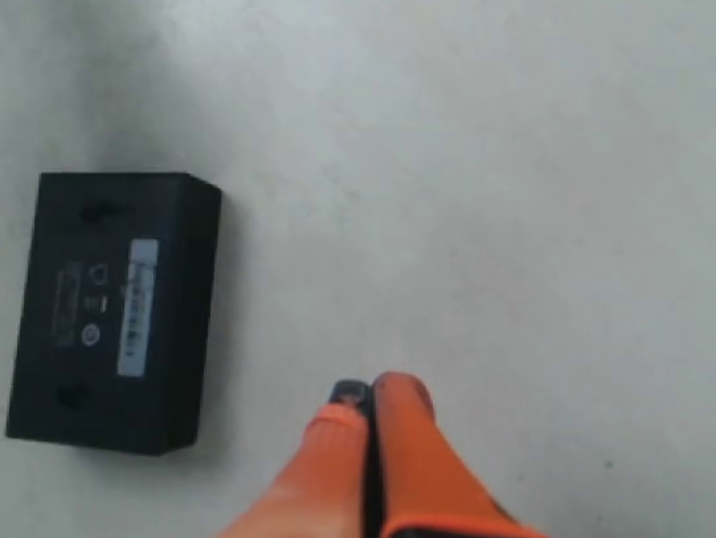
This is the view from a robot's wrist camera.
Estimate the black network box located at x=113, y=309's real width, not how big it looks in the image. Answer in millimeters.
58 millimeters
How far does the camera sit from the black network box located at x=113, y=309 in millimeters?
195 millimeters
